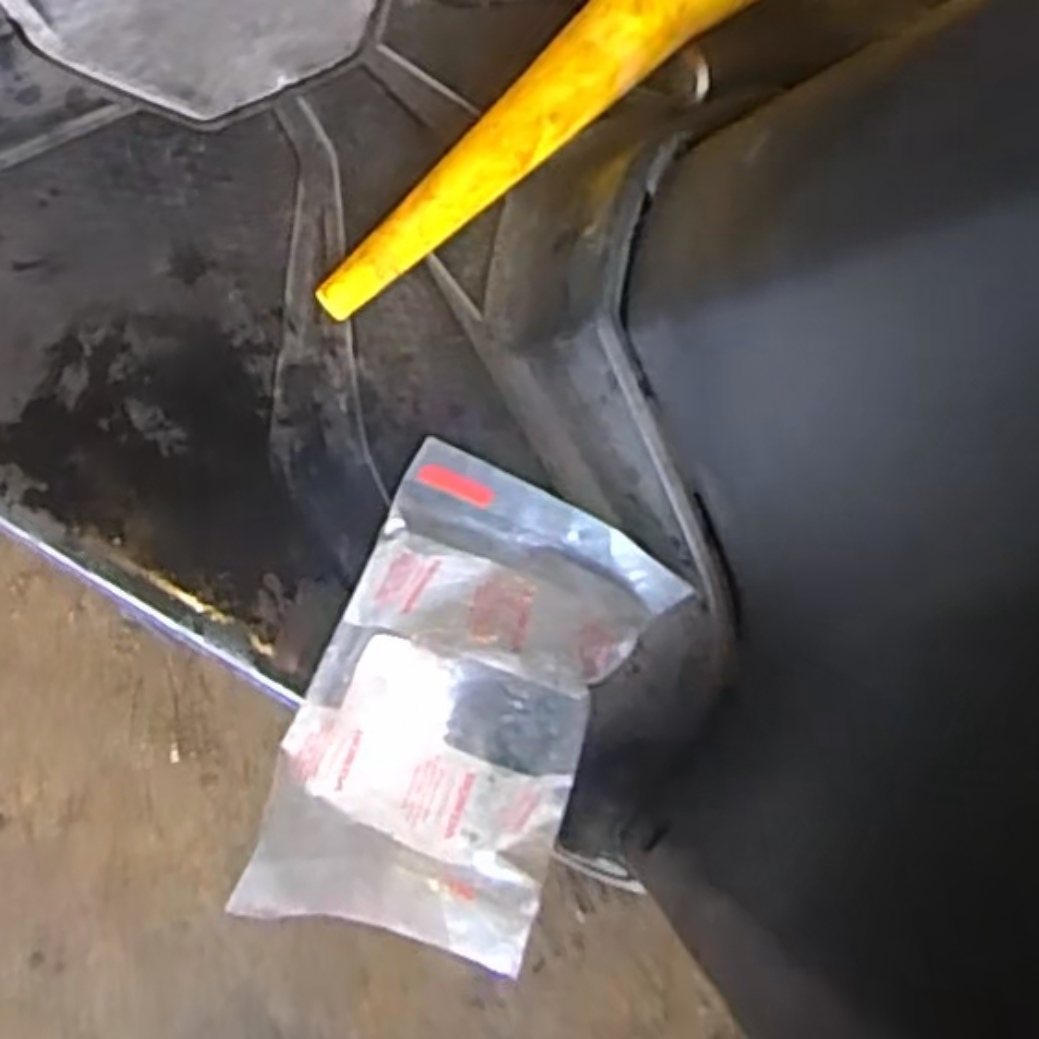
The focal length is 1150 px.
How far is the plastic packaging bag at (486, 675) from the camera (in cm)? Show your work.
Endpoints: (459, 449), (243, 918)
Actual size ≈ 15.2 cm
Size in the image = √((459 - 243)² + (918 - 449)²) = 516 px
Depth = focal length × actual size / size in the image = 1150 × 15.2 / 516 = 33.9 cm
